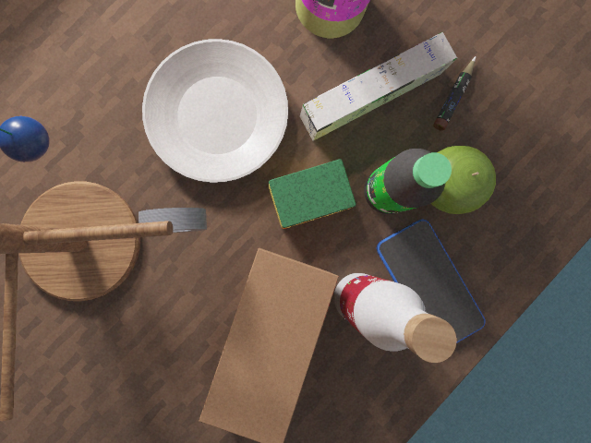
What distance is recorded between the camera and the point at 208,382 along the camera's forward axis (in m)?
0.50

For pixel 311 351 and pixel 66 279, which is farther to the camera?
pixel 66 279

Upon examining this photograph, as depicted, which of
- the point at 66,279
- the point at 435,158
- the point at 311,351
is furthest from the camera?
the point at 66,279

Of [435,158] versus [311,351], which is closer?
[435,158]

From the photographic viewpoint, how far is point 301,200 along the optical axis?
488mm

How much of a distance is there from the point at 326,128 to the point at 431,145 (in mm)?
140

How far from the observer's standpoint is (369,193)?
50.3 cm

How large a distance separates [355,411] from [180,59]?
46.9cm

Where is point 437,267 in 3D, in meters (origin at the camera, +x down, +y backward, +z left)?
(0.055, -0.522, -0.169)

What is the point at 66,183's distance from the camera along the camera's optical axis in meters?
0.49

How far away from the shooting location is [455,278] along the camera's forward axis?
0.52m

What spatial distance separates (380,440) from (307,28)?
0.51 metres

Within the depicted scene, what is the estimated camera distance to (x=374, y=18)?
1.782ft

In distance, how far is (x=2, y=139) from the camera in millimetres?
368

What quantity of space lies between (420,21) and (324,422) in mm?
506

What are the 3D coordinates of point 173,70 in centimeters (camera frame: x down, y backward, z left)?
(-18.1, -50.4, 14.7)

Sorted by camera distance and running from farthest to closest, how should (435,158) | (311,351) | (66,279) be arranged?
(66,279) > (311,351) > (435,158)

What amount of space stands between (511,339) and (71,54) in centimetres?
119.1

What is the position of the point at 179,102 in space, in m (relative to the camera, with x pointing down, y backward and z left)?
(-0.146, -0.515, 0.142)

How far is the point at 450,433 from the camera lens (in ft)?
3.75

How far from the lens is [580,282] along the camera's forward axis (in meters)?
1.19

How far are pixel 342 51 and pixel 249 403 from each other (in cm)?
42.2
